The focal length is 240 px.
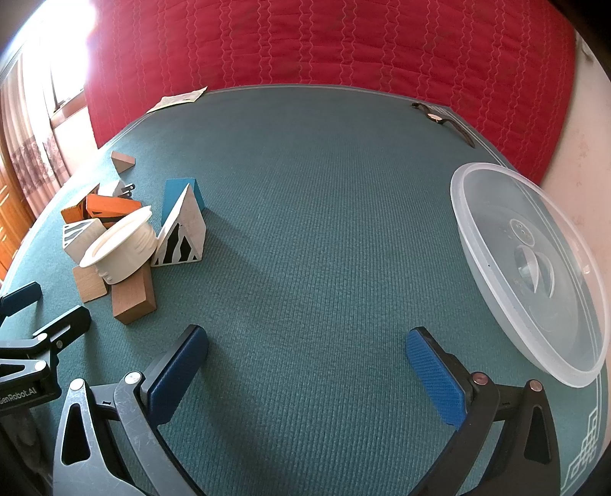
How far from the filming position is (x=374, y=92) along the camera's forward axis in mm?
373

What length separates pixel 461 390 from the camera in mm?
47

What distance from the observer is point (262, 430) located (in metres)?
0.07

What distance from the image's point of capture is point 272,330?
0.10m

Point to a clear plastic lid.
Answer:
[535,267]

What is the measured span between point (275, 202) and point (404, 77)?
504mm

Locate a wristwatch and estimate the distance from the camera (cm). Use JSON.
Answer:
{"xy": [438, 118], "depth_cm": 29.6}

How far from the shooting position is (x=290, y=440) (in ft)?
0.23

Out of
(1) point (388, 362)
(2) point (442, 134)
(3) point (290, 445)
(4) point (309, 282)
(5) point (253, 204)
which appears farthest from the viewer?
(2) point (442, 134)

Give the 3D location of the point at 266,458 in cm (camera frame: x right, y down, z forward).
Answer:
(-1.5, 7.6, 6.5)

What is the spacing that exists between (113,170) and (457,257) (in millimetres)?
360

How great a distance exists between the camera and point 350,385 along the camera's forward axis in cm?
8.4

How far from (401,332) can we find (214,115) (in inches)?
14.17

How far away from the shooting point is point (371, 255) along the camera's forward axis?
12.5 centimetres

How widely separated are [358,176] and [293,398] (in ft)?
0.52

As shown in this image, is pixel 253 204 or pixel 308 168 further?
pixel 308 168

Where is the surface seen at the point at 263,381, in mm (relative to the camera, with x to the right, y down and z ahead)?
(-17, 49, 85)

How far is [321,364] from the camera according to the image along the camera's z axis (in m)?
0.09

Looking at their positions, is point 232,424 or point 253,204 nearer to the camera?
point 232,424
